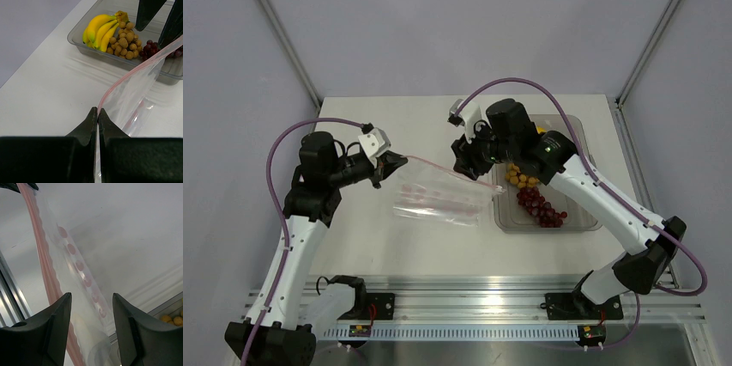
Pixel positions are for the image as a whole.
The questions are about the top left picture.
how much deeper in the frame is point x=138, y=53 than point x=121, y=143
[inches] 19.3
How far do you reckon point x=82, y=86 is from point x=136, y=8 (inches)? 16.3
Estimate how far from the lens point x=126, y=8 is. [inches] 25.0
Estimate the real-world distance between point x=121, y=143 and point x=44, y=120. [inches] 19.8
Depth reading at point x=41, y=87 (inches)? 22.5
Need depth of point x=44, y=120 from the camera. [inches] 19.7
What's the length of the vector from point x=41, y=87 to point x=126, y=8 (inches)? 19.2
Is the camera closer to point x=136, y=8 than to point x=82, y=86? No
